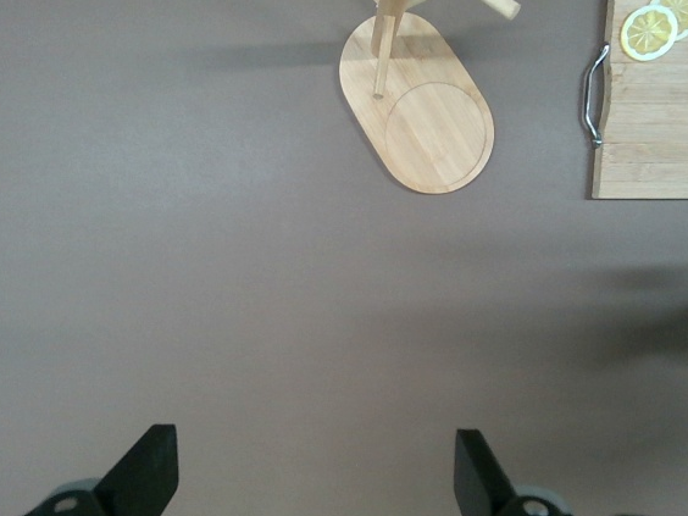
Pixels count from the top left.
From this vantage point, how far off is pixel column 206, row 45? 55.9 centimeters.
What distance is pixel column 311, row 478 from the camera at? 62.8 centimeters.
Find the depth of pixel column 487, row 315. 60.1 centimeters.
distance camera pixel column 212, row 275 59.2 centimeters.
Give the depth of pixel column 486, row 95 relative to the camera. 56.8 centimeters.
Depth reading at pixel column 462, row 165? 57.0 centimeters.
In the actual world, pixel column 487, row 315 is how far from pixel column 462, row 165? 19.1 centimeters.
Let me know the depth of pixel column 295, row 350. 60.5 centimeters.
